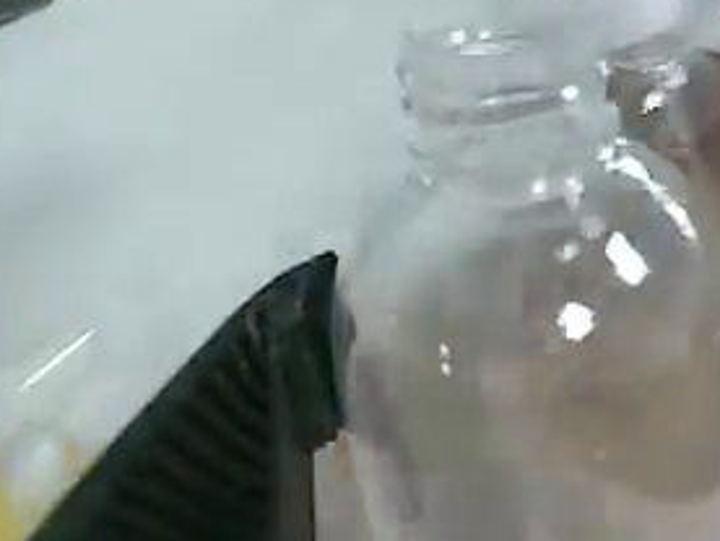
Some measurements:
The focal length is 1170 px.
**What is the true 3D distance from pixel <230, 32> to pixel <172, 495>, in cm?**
Somewhere around 37.7 cm.

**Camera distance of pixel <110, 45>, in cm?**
Roughly 46.5 cm.

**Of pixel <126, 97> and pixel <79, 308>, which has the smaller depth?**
It looks like pixel <79, 308> is nearer.

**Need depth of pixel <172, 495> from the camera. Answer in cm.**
Around 10.3 cm.

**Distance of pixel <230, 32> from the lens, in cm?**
Looks like 46.2 cm.

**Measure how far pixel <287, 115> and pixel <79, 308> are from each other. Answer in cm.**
About 10.1 cm apart.

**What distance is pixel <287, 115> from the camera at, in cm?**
I'd say 42.0 cm.

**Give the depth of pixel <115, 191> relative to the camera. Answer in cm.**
Approximately 40.2 cm.

